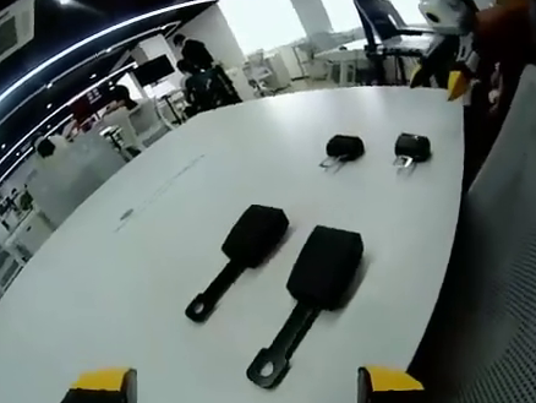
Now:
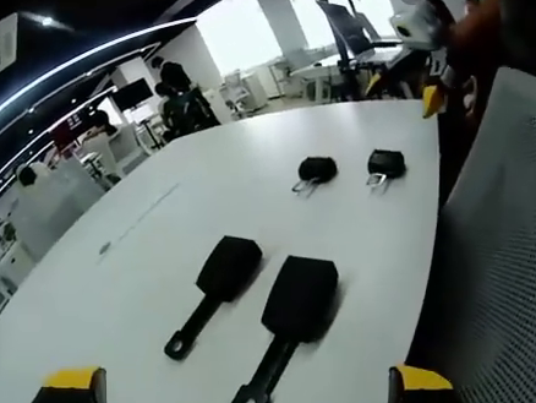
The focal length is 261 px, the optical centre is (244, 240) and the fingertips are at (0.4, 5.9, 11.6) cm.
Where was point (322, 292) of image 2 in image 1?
[347, 262]
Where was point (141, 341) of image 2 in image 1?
[162, 305]
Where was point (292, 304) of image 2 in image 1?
[318, 273]
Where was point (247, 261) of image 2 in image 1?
[274, 229]
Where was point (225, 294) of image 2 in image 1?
[250, 260]
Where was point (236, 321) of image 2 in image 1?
[260, 286]
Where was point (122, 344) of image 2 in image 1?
[143, 309]
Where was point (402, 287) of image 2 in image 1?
[424, 263]
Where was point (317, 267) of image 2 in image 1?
[344, 238]
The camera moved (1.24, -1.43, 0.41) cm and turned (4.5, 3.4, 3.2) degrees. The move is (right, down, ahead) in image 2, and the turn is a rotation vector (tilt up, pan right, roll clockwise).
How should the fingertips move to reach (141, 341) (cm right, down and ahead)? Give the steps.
In image 1: (162, 305)
Lens distortion: too large to triangulate
Estimated depth ≈ 29.2 cm
Right of the camera ≈ -12.9 cm
Down from the camera ≈ 12.7 cm
From the fingertips = (right, down, depth) − fingertips = (-12.9, 12.7, 29.2) − (0.4, 5.9, 11.6) = (-13.3, 6.8, 17.6) cm
If I closed now, would that point be between the fingertips? no
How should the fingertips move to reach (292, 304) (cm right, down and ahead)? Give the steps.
In image 1: (318, 273)
Lens distortion: too large to triangulate
Estimated depth ≈ 21.6 cm
Right of the camera ≈ 4.2 cm
Down from the camera ≈ 5.6 cm
From the fingertips = (right, down, depth) − fingertips = (4.2, 5.6, 21.6) − (0.4, 5.9, 11.6) = (3.8, -0.3, 10.0) cm
If I closed now, would that point be between the fingertips? no
